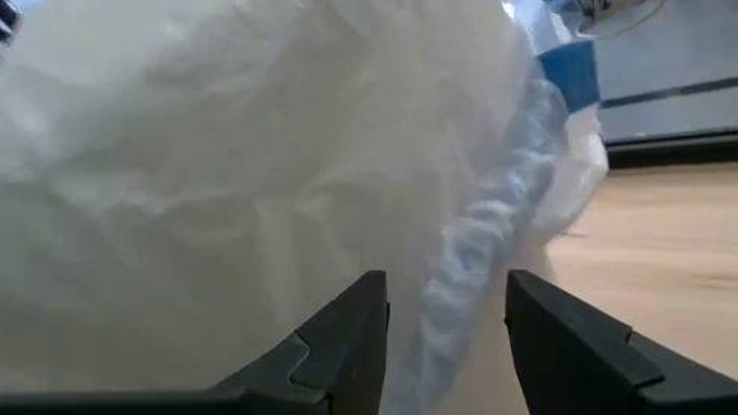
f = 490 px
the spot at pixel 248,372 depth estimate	0.06 meters.
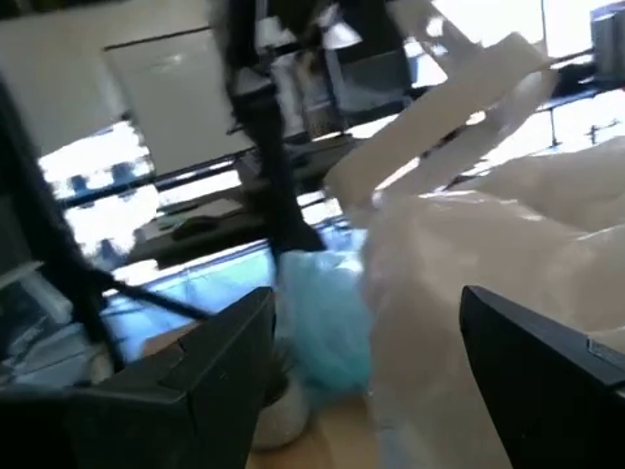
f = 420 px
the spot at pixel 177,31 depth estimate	2.96 meters.
